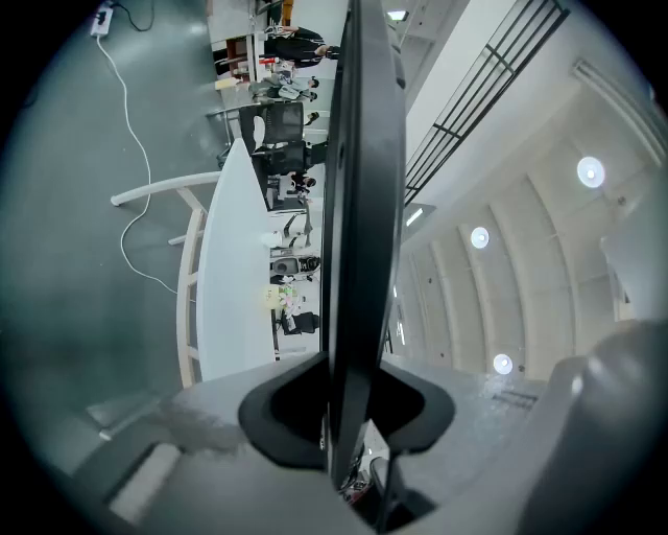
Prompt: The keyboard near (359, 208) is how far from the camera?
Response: Roughly 0.06m.

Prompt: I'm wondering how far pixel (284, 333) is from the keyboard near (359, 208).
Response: Roughly 3.19m.

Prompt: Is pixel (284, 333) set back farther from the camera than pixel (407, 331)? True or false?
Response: False.

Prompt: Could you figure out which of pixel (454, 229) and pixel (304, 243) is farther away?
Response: Pixel (454, 229).

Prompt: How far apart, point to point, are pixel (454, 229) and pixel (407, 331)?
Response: Roughly 4.73m.

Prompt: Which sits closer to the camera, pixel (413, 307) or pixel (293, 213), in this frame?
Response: Pixel (293, 213).

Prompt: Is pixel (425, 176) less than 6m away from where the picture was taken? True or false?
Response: True.

